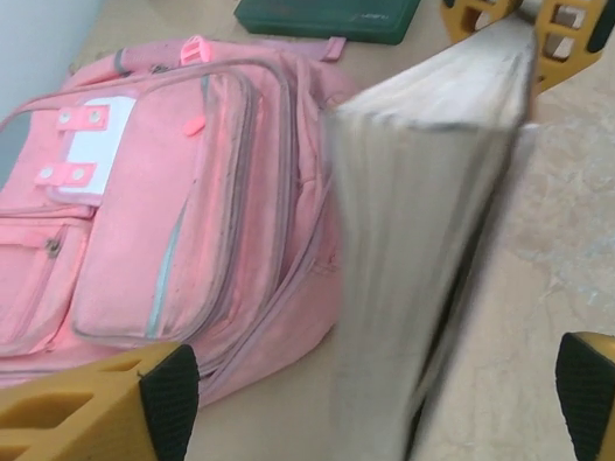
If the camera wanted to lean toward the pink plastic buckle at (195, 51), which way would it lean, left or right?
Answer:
left
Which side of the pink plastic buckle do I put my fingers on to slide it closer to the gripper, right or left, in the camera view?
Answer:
left
